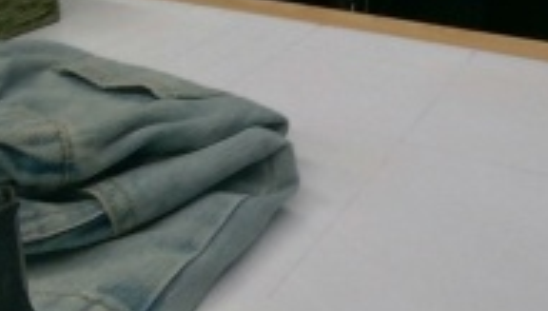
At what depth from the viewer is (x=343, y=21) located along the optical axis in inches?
21.39

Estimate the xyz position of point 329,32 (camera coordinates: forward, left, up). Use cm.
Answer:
(47.4, -4.2, 9.2)

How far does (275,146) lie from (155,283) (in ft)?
0.265

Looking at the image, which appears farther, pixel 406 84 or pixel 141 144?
pixel 406 84

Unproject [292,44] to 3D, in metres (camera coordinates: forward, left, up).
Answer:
(0.455, -0.013, 0.080)

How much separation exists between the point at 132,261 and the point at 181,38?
0.279 m

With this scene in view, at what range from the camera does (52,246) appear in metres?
0.221

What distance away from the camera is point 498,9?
61.93 inches

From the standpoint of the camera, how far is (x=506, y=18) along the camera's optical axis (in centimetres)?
158.0

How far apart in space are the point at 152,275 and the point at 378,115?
184 millimetres

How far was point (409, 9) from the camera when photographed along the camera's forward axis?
1831 millimetres

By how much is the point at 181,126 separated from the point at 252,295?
0.073m

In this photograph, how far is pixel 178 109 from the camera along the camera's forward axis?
0.855 ft

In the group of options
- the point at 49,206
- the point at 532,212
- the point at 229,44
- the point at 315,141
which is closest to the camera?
the point at 49,206

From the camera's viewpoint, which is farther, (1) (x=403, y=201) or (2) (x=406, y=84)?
(2) (x=406, y=84)

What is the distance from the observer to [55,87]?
0.293m

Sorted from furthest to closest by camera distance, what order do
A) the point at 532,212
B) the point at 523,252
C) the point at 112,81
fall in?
the point at 112,81, the point at 532,212, the point at 523,252

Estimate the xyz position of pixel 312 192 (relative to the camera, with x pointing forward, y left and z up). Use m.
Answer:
(0.285, -0.018, -0.017)

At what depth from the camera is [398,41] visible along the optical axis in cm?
45.6

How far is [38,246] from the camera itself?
8.62 inches

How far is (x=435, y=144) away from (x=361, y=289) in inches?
4.79

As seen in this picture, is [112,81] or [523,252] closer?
[523,252]

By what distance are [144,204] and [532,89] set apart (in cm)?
26.0
